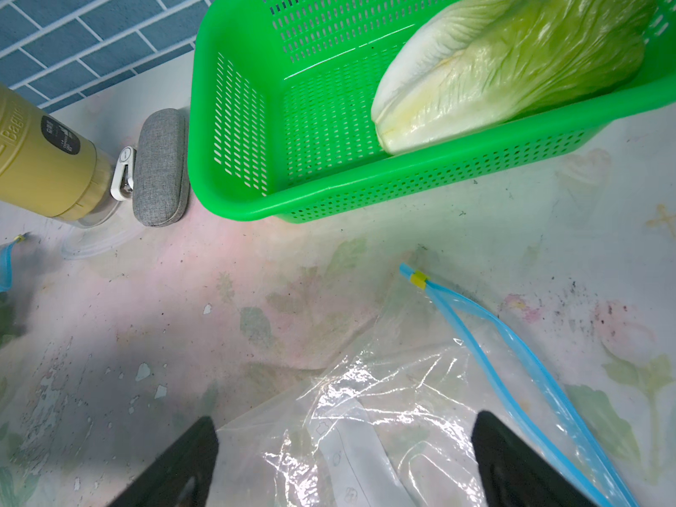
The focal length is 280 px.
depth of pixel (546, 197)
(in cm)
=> about 25.1 cm
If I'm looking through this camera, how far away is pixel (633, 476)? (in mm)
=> about 184 mm
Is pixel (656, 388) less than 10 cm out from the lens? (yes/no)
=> no
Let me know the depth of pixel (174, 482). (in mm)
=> about 69 mm
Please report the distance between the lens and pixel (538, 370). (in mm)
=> about 213 mm
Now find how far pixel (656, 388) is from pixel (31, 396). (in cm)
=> about 64.2 cm
